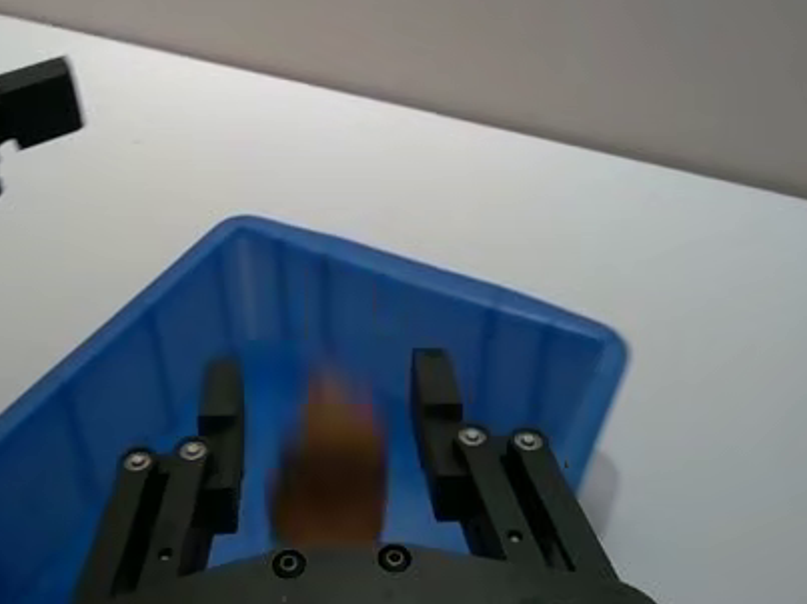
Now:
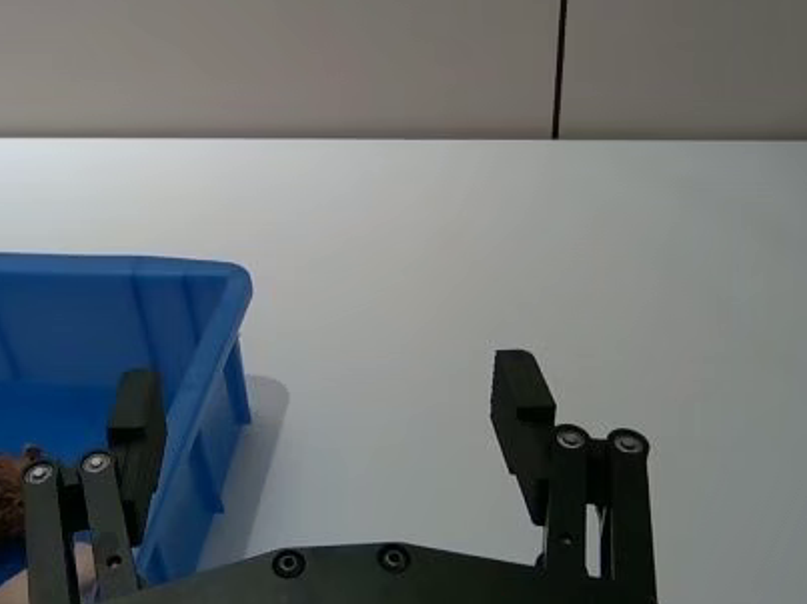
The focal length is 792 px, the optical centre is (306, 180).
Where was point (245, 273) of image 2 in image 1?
[622, 343]
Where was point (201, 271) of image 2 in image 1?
[571, 325]
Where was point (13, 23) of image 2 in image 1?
out of view
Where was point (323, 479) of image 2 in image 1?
[655, 595]
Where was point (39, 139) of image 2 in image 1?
[360, 96]
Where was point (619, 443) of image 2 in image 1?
on the gripper
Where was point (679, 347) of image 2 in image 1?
out of view
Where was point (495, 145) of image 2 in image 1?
out of view
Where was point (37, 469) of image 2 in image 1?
on the gripper
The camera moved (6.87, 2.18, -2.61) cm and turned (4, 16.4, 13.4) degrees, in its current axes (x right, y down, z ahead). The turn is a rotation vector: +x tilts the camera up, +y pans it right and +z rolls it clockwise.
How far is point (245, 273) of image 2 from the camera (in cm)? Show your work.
Match in image 1: (622, 343)
Lens distortion: small
Without the rotation = (622, 343) rotated by (-4, -16.4, -13.4) degrees = (417, 339)
Shift in x = 417 - 245 = 172 px
Pixels from centre = 417 - 306 = 111 px
Depth = (focal length · move right - pixels from centre · move ahead) / shift = (792 · 6.87 - 111 · (-2.61)) / 172 = (5441.04 - (-289.71)) / 172 = 5730.75 / 172 = 33.3 cm
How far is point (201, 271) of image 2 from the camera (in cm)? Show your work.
Match in image 1: (571, 325)
Lens distortion: small
Without the rotation = (571, 325) rotated by (-4, -16.4, -13.4) degrees = (370, 336)
Shift in x = 370 - 201 = 169 px
Pixels from centre = 370 - 306 = 64 px
Depth = (focal length · move right - pixels from centre · move ahead) / shift = (792 · 6.87 - 64 · (-2.61)) / 169 = (5441.04 - (-167.04)) / 169 = 5608.08 / 169 = 33.2 cm
